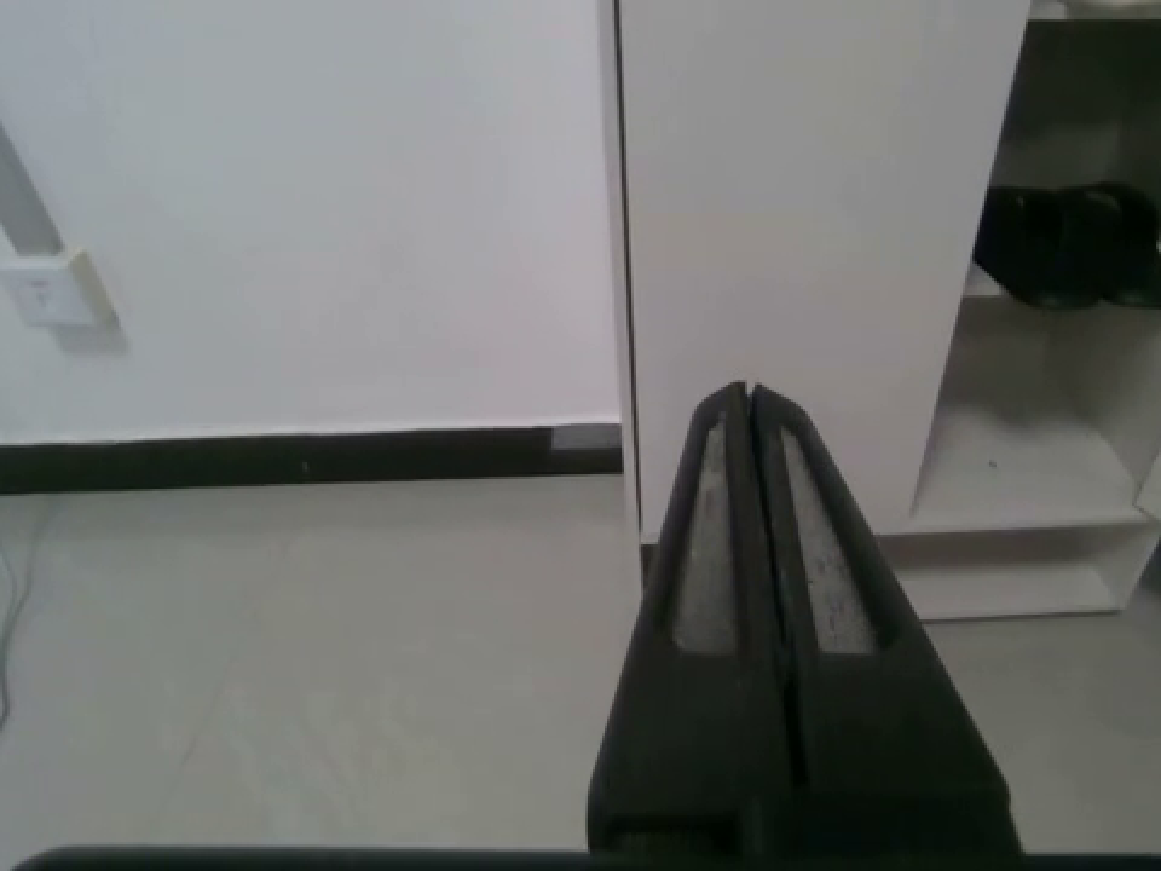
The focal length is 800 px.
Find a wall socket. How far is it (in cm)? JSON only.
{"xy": [59, 289], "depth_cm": 75.5}
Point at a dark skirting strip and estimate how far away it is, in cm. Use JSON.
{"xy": [276, 456], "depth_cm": 89.8}
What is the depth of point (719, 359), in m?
0.568
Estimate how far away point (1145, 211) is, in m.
0.658
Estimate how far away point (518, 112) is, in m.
0.710
